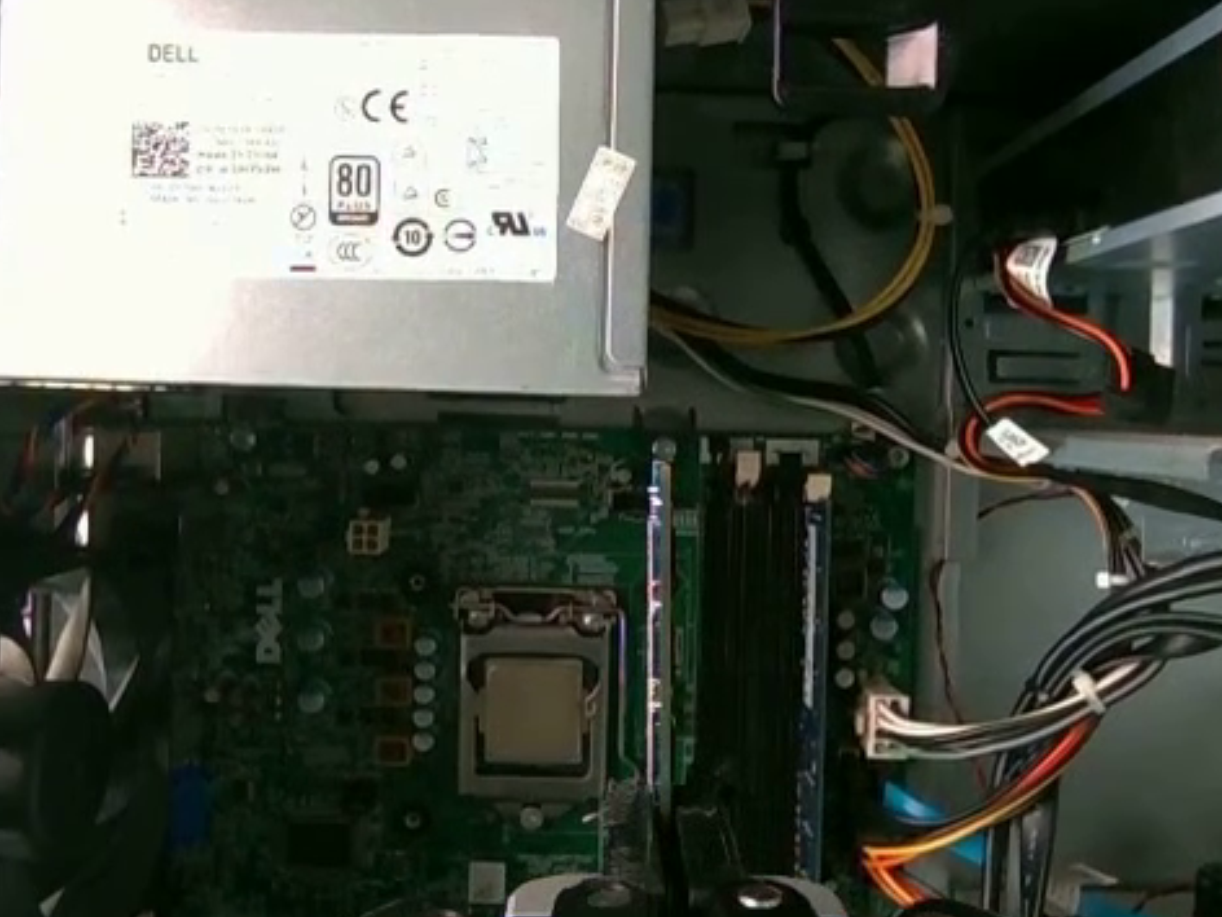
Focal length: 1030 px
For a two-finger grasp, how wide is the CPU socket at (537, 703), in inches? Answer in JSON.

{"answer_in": 1.8}

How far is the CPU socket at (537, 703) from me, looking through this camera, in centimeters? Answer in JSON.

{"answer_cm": 31.5}

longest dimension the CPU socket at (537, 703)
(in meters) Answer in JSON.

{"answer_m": 0.066}

